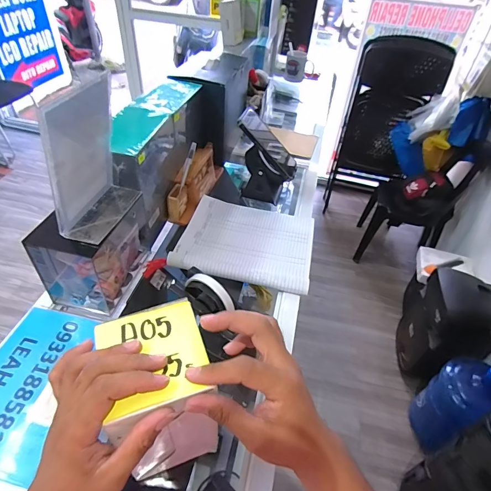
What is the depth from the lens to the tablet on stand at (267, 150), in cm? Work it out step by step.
Edge pixels: (252, 108), (257, 200)
Physical span across the line of sight ~ 20.1 cm
Apparent span = sqrt((257 - 252)**2 + (200 - 108)**2) = 92 px
Focal length ~ 340 px
Depth = focal length * physical span / apparent span = 340 * 20.1 / 92 = 74.3 cm
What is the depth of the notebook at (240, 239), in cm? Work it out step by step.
Edge pixels: (166, 256), (309, 285)
Physical span across the line of sight ~ 28.4 cm
Apparent span = sqrt((309 - 166)**2 + (285 - 256)**2) = 146 px
Depth = focal length * physical span / apparent span = 340 * 28.4 / 146 = 66.1 cm
